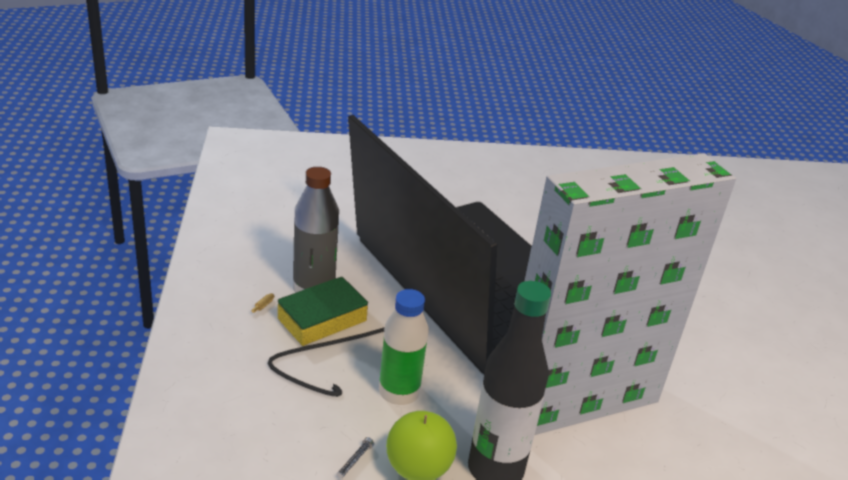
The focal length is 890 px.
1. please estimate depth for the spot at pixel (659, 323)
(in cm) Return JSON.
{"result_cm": 94.0}
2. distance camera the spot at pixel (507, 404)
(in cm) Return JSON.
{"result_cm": 83.4}
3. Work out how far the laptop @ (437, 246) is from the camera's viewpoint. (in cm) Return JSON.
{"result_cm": 101.7}
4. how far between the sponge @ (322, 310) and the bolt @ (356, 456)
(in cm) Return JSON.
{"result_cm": 20.7}
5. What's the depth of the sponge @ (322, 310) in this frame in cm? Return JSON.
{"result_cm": 105.2}
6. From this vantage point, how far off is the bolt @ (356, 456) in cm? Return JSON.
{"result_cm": 90.5}
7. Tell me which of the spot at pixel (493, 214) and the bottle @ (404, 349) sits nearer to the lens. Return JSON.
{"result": "bottle @ (404, 349)"}
